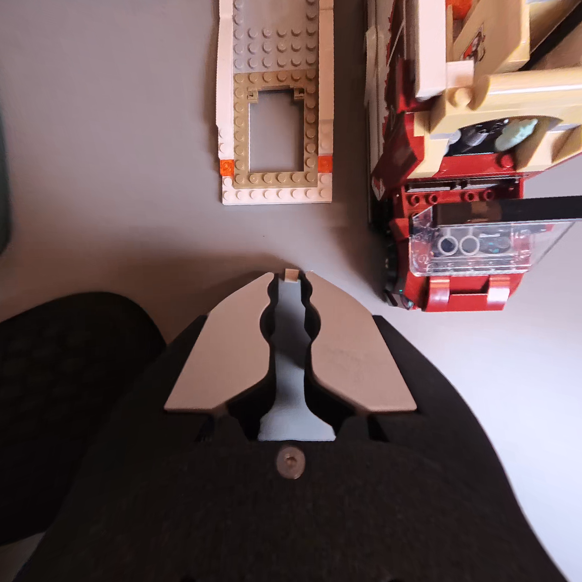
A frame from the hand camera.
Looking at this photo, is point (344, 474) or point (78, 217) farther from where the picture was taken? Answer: point (78, 217)
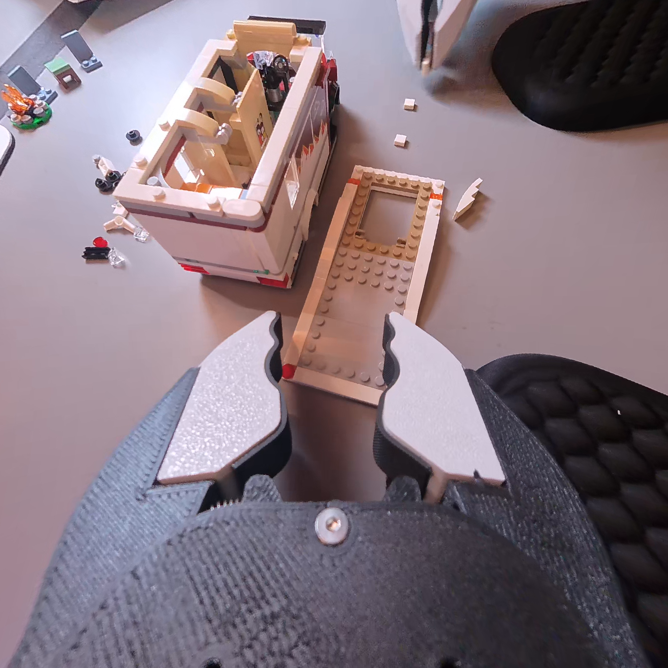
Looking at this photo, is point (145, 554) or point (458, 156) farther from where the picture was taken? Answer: point (458, 156)
